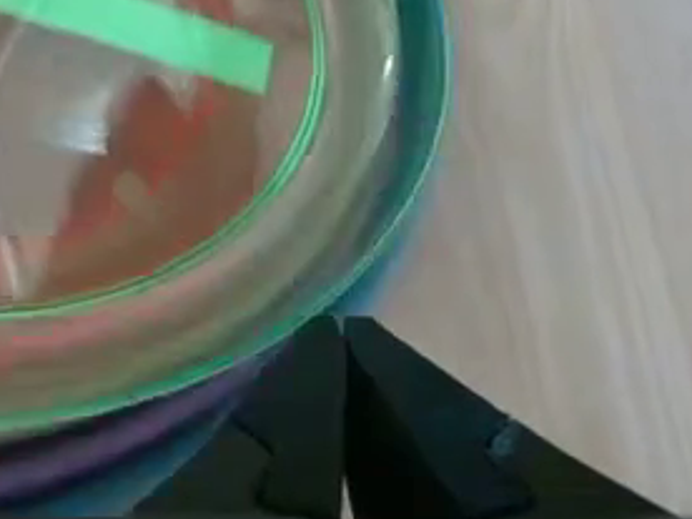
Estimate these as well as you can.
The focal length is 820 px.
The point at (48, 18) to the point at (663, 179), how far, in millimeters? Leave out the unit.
173
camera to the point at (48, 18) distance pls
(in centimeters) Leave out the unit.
14.9
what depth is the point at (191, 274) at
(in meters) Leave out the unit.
0.137
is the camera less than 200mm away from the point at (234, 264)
Yes
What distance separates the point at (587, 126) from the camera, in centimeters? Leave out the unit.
23.5
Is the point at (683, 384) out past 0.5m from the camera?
No
